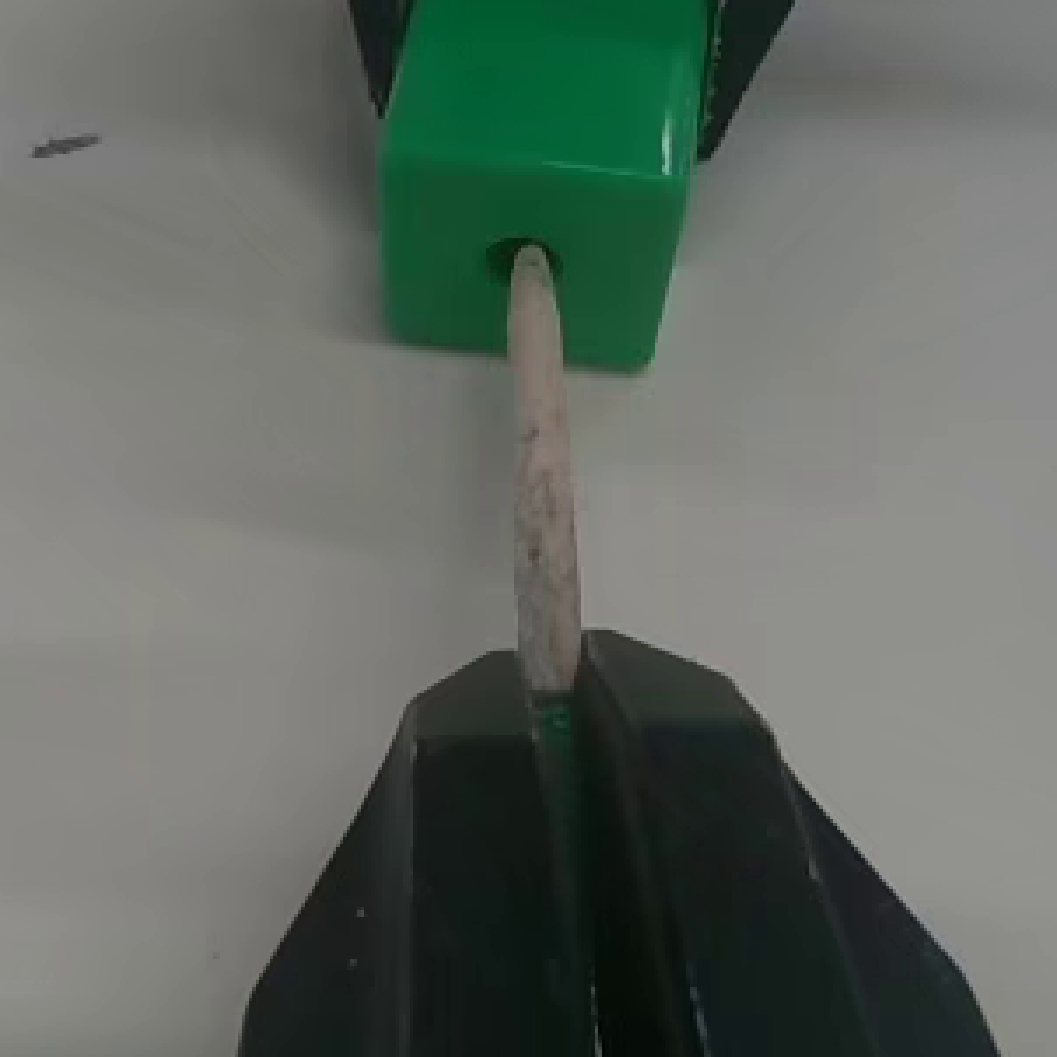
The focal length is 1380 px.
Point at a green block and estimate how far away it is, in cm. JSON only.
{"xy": [544, 110], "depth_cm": 12.3}
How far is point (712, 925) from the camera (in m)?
0.064
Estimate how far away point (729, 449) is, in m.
0.135
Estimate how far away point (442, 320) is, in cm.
13.5
